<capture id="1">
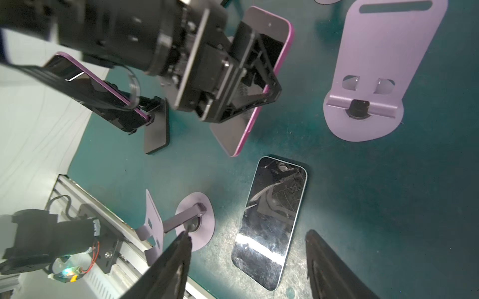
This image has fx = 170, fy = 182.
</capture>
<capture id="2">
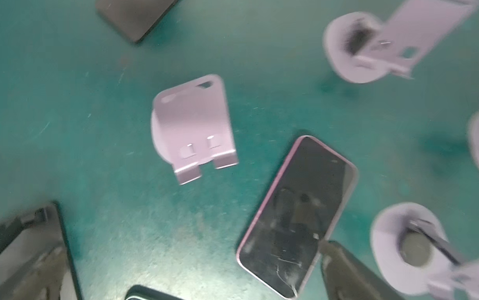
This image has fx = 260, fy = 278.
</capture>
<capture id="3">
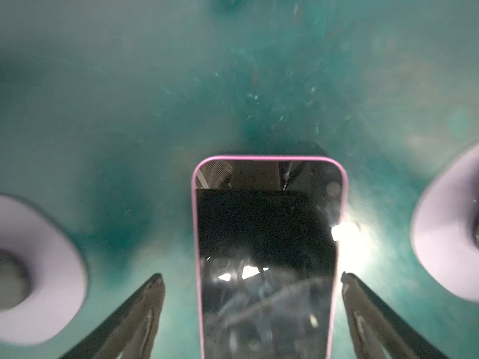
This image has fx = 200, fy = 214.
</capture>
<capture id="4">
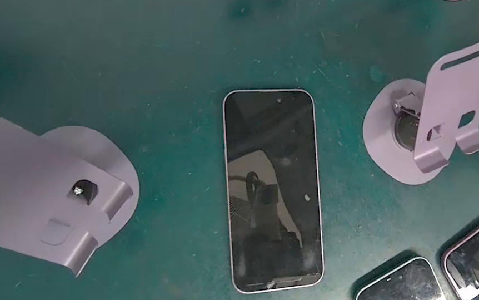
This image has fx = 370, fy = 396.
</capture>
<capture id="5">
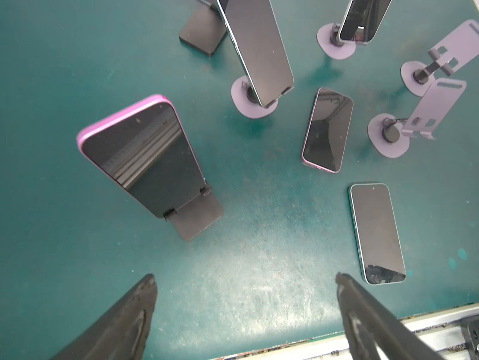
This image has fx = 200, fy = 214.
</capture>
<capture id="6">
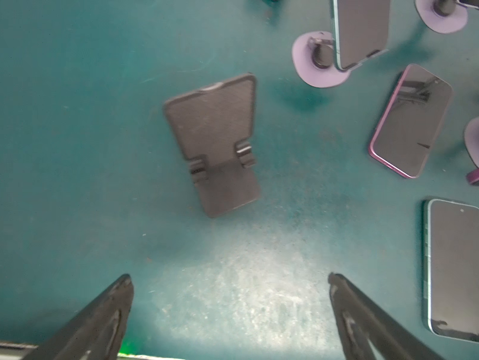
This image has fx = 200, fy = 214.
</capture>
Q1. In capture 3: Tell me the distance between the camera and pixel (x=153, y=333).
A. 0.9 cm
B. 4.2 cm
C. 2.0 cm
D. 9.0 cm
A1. D

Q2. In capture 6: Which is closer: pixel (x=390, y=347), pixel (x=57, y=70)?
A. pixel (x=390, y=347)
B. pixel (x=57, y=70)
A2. A

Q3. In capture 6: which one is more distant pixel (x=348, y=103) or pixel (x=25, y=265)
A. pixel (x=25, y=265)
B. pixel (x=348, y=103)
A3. B

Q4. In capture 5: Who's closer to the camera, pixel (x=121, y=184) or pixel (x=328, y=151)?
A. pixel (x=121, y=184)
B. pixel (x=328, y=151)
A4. A

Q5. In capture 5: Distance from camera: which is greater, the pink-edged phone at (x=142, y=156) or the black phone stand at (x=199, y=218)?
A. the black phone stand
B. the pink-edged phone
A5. A

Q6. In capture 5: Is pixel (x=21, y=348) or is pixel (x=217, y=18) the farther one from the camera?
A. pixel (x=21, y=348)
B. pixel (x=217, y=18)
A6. B

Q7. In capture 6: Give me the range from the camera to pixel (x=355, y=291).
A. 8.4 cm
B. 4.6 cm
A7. A

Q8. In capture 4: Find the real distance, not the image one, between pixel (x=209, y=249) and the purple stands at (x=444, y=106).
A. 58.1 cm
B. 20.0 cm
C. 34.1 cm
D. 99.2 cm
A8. B

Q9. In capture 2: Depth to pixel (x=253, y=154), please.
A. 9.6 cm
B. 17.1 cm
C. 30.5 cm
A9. C

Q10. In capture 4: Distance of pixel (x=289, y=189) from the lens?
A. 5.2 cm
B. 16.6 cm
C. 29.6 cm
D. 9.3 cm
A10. C

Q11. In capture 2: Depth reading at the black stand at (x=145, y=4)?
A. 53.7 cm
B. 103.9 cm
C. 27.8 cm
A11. C

